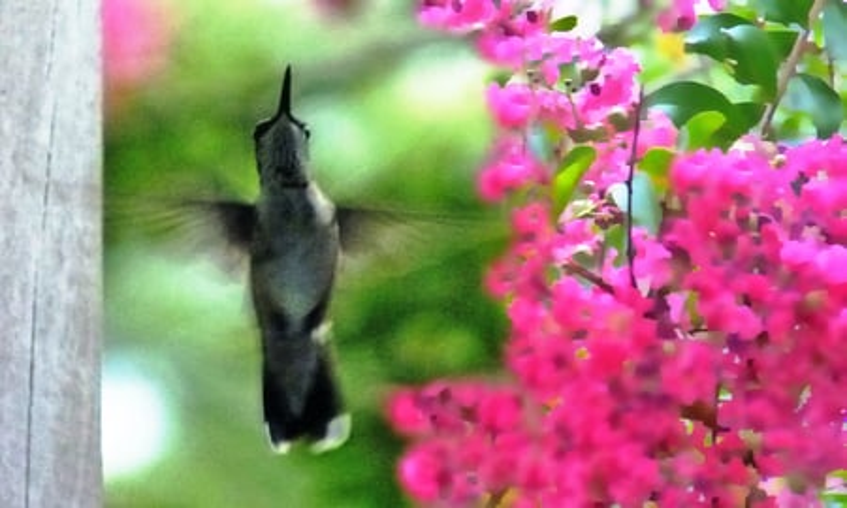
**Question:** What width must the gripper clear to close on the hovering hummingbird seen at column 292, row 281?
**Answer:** I'd say 2.0 cm.

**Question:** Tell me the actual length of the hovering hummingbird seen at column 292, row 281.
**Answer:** Looks like 9.2 cm.

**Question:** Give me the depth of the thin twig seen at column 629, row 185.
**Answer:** Roughly 47.8 cm from the viewpoint.

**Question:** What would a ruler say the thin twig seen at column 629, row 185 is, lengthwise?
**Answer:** Somewhere around 4.8 cm.

